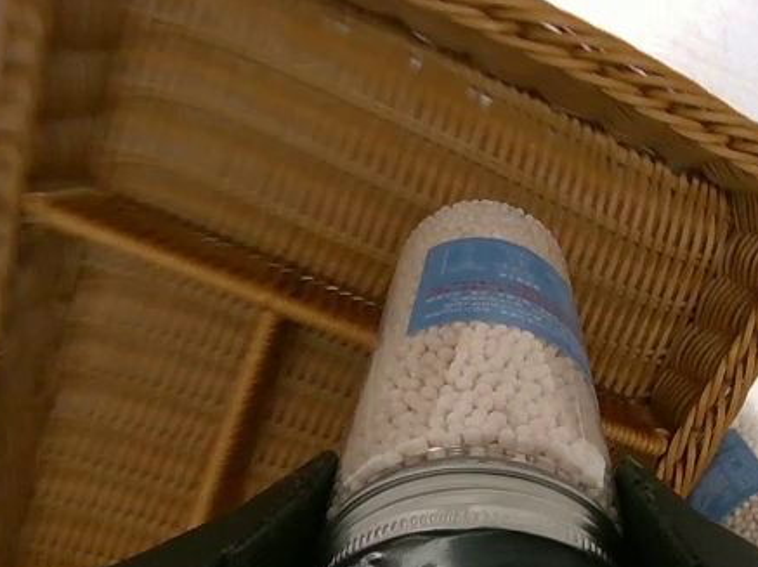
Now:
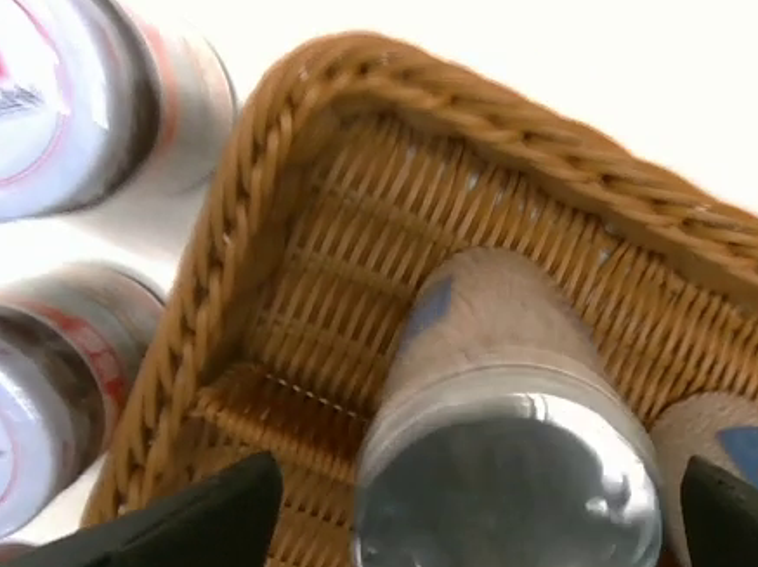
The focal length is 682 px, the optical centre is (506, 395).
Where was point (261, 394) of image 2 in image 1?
[100, 209]
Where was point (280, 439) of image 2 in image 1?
[104, 235]
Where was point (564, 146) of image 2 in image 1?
out of view
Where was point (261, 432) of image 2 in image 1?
[86, 229]
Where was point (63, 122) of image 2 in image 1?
out of view
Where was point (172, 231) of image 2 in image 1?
hidden
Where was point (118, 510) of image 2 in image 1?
out of view
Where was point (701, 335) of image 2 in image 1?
[520, 136]
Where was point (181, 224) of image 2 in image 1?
hidden
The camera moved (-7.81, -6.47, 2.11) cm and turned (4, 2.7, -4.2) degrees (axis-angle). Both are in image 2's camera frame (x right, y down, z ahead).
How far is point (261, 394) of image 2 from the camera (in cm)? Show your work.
Match in image 1: (100, 209)
Lens distortion: small
With the camera's turn undone = (100, 209) rotated by (-4, -2.7, 4.2) degrees = (76, 224)
Shift in x = 76 - 261 = -185 px
Pixels from centre = 76 - 506 = -430 px
Depth = (focal length · move right - pixels from centre · move ahead) / shift = (682 · (-7.81) - (-430) · 2.11) / (-185) = (-5326.42 - (-907.3)) / (-185) = -4419.12 / (-185) = 23.9 cm
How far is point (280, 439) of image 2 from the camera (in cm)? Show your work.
Match in image 1: (104, 235)
Lens distortion: small
With the camera's turn undone = (104, 235) rotated by (-4, -2.7, 4.2) degrees = (78, 250)
Shift in x = 78 - 280 = -202 px
Pixels from centre = 78 - 506 = -428 px
Depth = (focal length · move right - pixels from centre · move ahead) / shift = (682 · (-7.81) - (-428) · 2.11) / (-202) = (-5326.42 - (-903.08)) / (-202) = -4423.34 / (-202) = 21.9 cm
